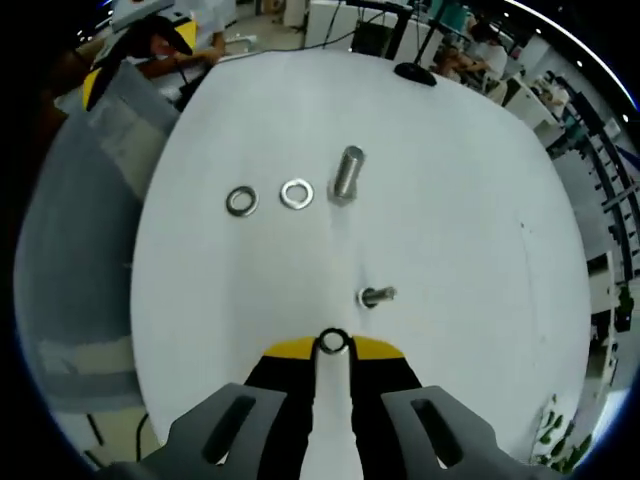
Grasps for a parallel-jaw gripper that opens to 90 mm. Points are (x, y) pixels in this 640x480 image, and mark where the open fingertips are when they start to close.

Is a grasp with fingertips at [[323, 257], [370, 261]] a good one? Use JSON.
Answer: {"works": false, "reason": "misses"}

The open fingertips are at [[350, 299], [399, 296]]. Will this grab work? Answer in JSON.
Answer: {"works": true}

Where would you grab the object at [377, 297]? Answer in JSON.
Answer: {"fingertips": [[353, 302], [397, 290]]}

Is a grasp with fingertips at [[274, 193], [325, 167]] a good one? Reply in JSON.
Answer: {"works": false, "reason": "misses"}

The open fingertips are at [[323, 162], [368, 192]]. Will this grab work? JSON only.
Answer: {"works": true}

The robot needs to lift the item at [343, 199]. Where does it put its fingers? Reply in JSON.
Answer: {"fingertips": [[324, 186], [369, 165]]}

